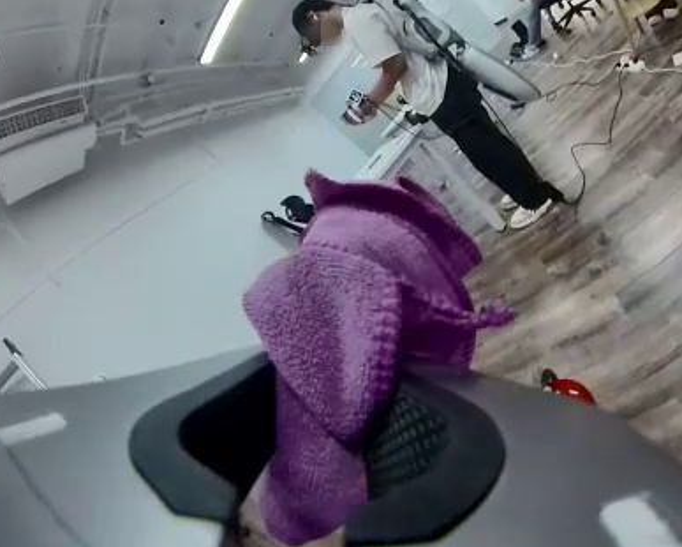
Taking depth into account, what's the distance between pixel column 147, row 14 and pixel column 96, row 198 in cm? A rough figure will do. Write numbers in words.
two hundred six centimetres
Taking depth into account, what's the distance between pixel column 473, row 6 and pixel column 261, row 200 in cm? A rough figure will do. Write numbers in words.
five hundred sixty-two centimetres
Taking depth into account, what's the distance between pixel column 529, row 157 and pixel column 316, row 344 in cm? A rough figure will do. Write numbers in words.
two hundred centimetres
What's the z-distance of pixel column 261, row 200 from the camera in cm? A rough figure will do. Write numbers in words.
three hundred forty-one centimetres
